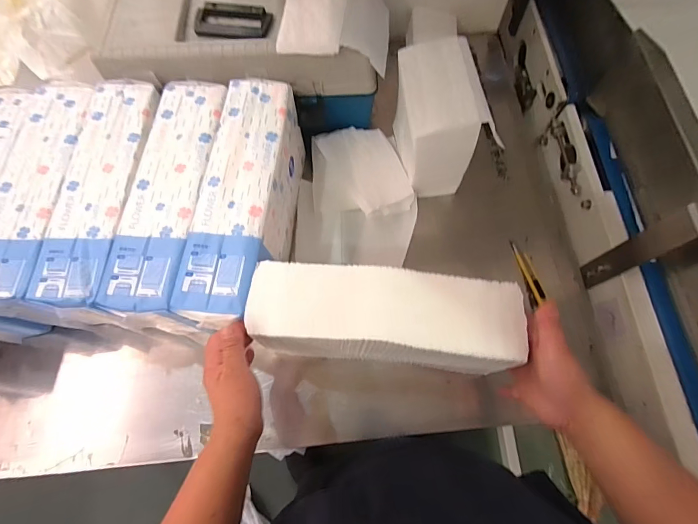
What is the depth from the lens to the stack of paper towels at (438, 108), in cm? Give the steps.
Edges: (421, 42), (451, 194)
True size across the view ≈ 23.8 cm
Size in pixels = √((451 - 421)² + (194 - 42)²) = 155 px
Focal length ≈ 360 px
Depth = focal length · true size / size in pixels = 360 · 23.8 / 155 = 55.3 cm
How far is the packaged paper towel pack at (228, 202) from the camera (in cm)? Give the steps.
Edges: (284, 82), (219, 325)
True size across the view ≈ 36.0 cm
Size in pixels = √((284 - 219)² + (325 - 82)²) = 252 px
Depth = focal length · true size / size in pixels = 360 · 36.0 / 252 = 51.4 cm
